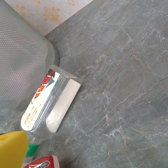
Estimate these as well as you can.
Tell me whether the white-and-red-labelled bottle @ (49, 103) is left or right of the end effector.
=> left
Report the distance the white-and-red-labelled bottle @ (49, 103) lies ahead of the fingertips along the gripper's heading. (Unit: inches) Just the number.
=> 5.8
